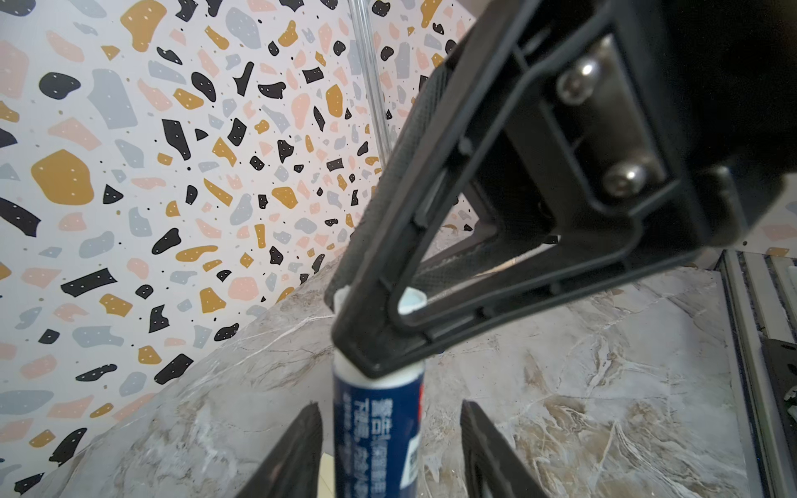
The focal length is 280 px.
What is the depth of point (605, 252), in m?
0.06
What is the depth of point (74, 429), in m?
0.43
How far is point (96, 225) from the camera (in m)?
0.41
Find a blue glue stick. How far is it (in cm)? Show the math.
Position in the image: (377, 435)
Endpoints: (333, 423), (420, 423)
Apparent span = 420 − 333 = 87 px
True span ≈ 2.2 cm
Distance = focal length × true span ÷ apparent span = 280 × 2.2 ÷ 87 = 7.1 cm
